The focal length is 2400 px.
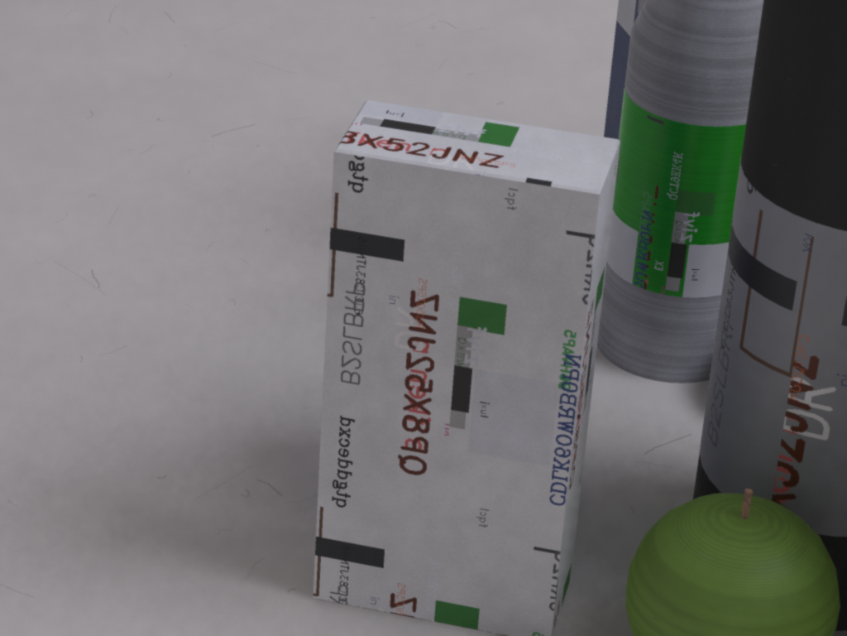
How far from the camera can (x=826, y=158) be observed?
0.749m

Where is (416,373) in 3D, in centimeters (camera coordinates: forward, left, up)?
(77.6, 0.2, -1.8)

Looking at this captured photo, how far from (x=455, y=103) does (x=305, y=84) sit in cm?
7.6

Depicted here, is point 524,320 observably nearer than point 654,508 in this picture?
Yes

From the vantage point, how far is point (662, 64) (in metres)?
0.907

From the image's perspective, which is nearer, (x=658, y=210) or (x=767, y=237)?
(x=767, y=237)

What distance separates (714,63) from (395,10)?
410mm

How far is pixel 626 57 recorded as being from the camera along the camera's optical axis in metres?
0.997

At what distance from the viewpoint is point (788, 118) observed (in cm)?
75.5

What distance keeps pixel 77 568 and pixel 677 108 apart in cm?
28.4

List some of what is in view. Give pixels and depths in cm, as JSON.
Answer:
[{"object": "box", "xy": [459, 364], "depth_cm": 77.1}]

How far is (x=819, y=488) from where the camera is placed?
0.804m

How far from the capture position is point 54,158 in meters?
1.109

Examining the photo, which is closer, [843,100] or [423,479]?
[843,100]

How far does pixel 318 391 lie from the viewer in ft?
3.111

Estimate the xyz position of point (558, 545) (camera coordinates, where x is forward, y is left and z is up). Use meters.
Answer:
(0.796, -0.045, -0.075)

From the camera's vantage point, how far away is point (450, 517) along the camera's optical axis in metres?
0.800

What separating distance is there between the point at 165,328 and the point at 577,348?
27.3 centimetres
